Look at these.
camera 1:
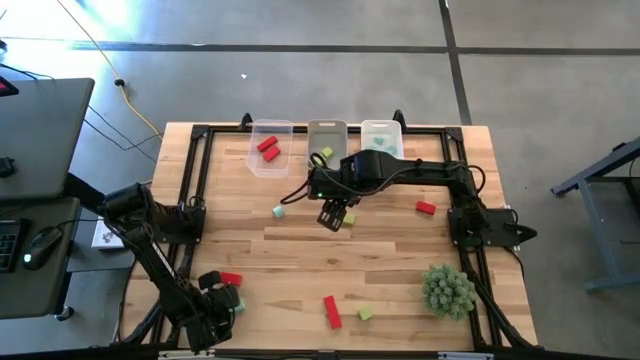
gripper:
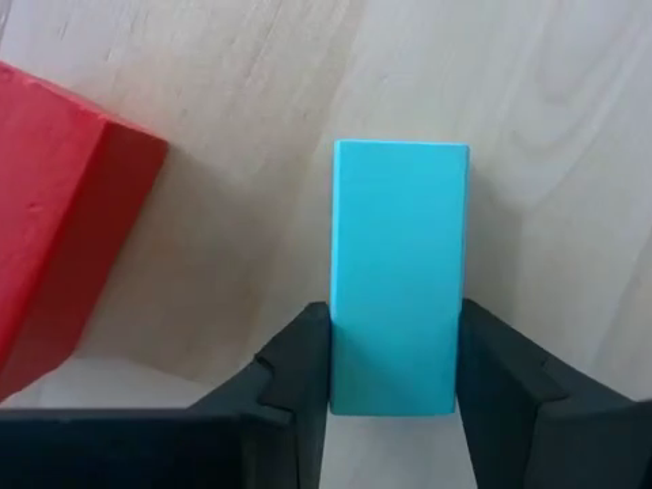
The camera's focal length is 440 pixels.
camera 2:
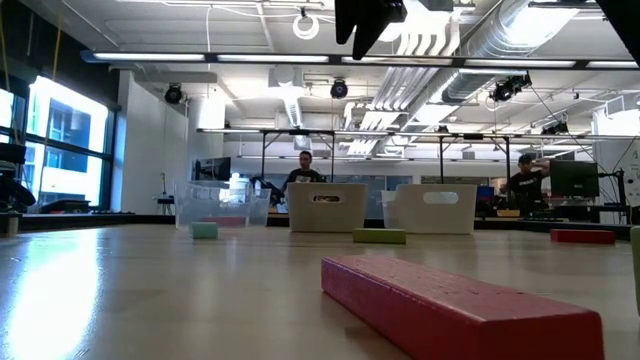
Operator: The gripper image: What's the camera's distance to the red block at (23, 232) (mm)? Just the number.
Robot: 81
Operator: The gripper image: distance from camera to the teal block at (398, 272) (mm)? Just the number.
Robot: 91
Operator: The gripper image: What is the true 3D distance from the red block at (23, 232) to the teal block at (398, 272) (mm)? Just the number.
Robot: 70
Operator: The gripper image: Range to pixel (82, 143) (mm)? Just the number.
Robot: 81
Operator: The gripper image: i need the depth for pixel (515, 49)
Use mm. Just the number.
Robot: 105
